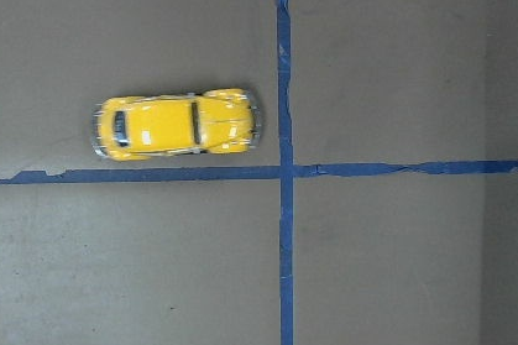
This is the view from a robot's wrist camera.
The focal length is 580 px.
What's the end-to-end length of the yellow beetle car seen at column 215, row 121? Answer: Roughly 0.13 m.
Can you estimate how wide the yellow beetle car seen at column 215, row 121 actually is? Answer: Something like 0.04 m.
